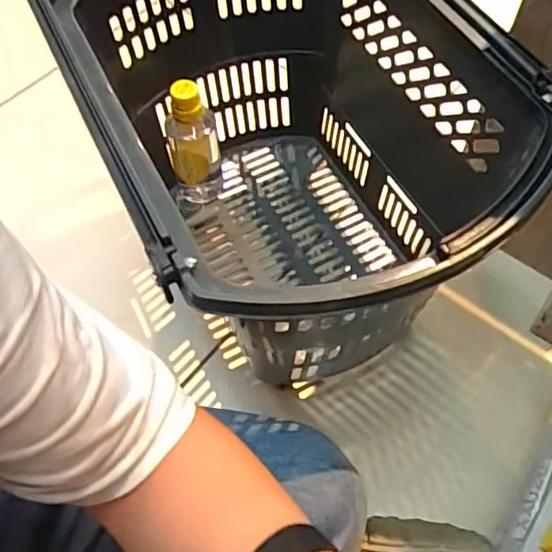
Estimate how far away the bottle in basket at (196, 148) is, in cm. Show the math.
Endpoints: (182, 79), (203, 204)
Actual size ≈ 17.2 cm
Size in pixels = √((203 - 182)² + (204 - 79)²) = 127 px
Focal length ≈ 570 px
Distance from the camera = focal length · actual size / size in pixels = 570 · 17.2 / 127 = 77.2 cm
